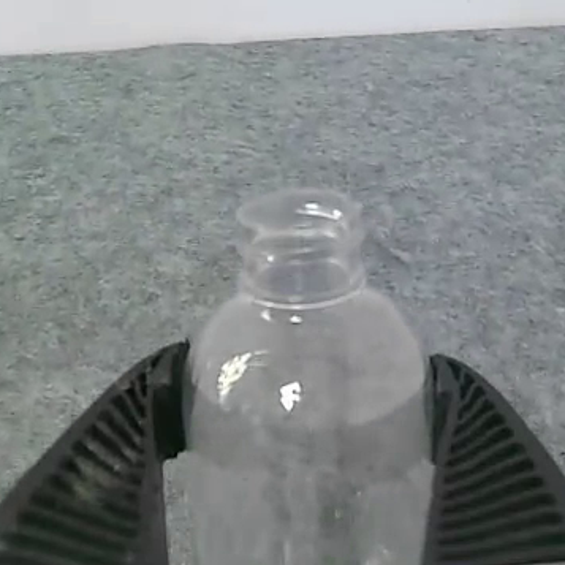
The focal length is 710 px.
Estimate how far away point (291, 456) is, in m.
0.117
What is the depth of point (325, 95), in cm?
39.9
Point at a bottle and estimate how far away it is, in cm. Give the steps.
Location: (309, 391)
Edge pixels: (185, 396), (428, 396)
Apparent span = 428 − 185 = 243 px
Real span ≈ 4.1 cm
Depth = focal length × real span / apparent span = 710 × 4.1 / 243 = 12.0 cm
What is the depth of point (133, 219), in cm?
32.1
